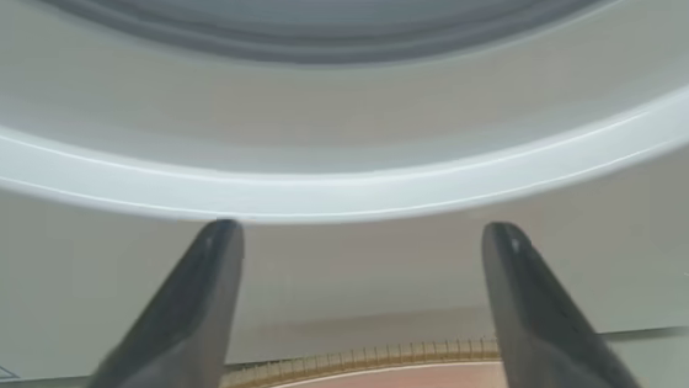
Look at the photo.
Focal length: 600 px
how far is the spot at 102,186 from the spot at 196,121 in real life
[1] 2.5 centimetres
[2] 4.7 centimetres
[2] 4.7 centimetres
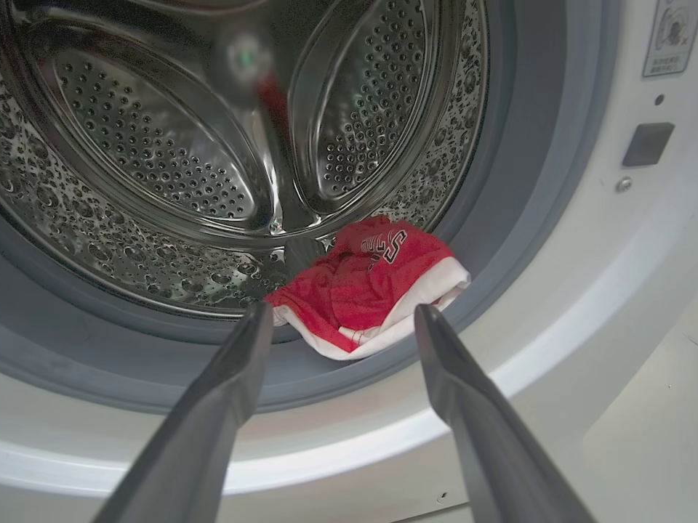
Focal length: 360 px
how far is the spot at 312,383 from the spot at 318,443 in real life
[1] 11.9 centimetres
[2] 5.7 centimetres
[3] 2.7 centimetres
[2] 5.7 centimetres
